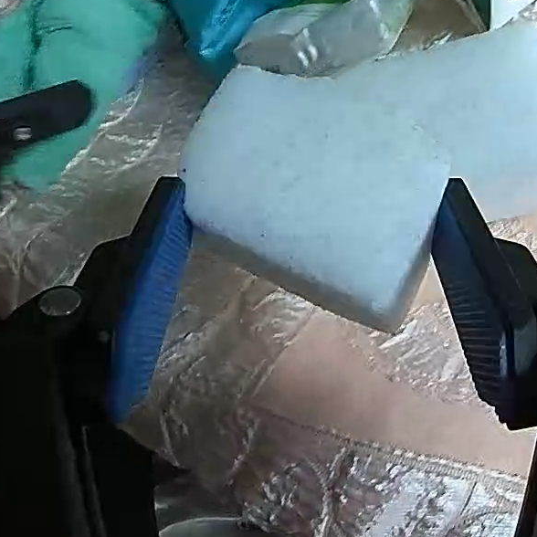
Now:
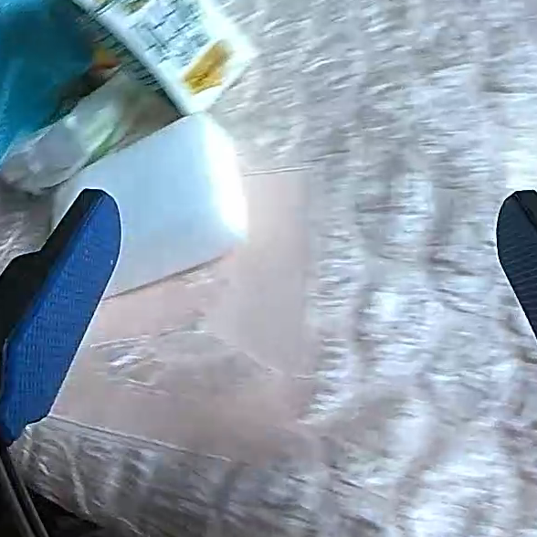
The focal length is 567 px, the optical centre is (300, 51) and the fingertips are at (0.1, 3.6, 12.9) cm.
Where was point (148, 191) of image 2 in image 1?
[472, 109]
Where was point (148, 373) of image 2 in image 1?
[439, 363]
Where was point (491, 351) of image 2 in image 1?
out of view
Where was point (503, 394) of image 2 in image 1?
out of view
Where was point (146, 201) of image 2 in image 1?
[469, 122]
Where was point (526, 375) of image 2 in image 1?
out of view
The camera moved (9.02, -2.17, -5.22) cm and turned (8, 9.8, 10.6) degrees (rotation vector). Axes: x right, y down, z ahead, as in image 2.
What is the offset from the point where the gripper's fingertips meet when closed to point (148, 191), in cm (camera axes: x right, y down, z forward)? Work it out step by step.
In image 1: (472, 109)
Lens distortion: small
Without the rotation = (472, 109) rotated by (-8, -9.8, -10.6) degrees = (388, 163)
Shift in x = 388 - 148 = 240 px
Pixels from centre = 388 - 300 = 88 px
Depth = (focal length * move right - pixels from centre * move ahead) / shift = (567 * 9.02 - 88 * (-5.22)) / 240 = (5114.34 - (-459.36)) / 240 = 5573.7 / 240 = 23.2 cm
Right of the camera: about -6.5 cm
Down from the camera: about 6.0 cm
Offset = (right, down, depth) - fingertips = (-6.5, 6.0, 23.2) - (0.1, 3.6, 12.9) = (-6.6, 2.4, 10.3) cm
Between the fingers? no
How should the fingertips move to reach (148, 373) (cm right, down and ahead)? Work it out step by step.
In image 1: (439, 363)
Lens distortion: too large to triangulate
Depth by eye: about 20.0 cm
Right of the camera: about -6.2 cm
Down from the camera: about 13.2 cm
Offset = (right, down, depth) - fingertips = (-6.2, 13.2, 20.0) - (0.1, 3.6, 12.9) = (-6.3, 9.6, 7.1) cm
Between the fingers? no
